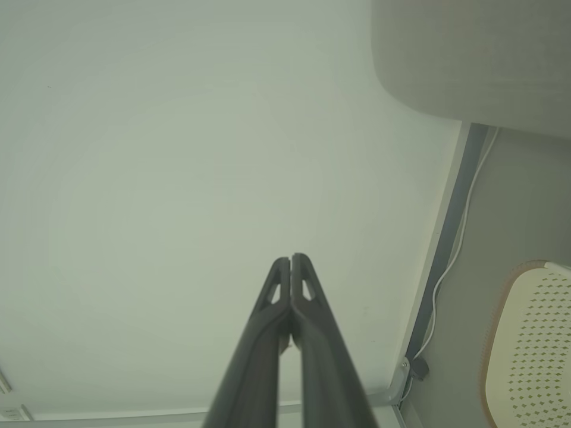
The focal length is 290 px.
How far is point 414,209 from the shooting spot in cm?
73.5

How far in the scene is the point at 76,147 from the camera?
58.3 cm

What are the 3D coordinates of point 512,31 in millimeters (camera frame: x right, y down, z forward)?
(143, -115, 184)

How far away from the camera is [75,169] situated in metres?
0.598

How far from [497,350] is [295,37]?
25.41 inches

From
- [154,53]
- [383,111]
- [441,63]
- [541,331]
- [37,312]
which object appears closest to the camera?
[441,63]

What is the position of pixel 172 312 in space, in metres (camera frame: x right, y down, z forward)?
(-0.304, 0.265, 0.766)

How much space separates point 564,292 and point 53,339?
3.670 feet

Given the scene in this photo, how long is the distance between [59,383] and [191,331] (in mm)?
442

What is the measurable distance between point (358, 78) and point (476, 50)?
411 mm

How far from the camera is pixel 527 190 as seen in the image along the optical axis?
0.554m

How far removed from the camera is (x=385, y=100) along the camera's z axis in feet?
2.058

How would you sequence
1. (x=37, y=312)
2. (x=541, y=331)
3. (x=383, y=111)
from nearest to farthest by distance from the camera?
(x=541, y=331) < (x=383, y=111) < (x=37, y=312)

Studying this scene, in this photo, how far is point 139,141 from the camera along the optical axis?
596mm

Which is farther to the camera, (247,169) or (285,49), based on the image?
(247,169)

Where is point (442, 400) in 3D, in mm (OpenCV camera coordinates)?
(463, 550, 801)

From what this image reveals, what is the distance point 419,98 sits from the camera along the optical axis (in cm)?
35.9

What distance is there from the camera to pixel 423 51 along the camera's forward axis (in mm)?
291

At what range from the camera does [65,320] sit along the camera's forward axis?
0.730 meters

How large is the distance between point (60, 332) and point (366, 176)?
2.893 feet

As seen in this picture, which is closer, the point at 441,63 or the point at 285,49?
the point at 441,63

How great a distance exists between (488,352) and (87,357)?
966 millimetres

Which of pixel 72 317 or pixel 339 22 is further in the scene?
pixel 72 317
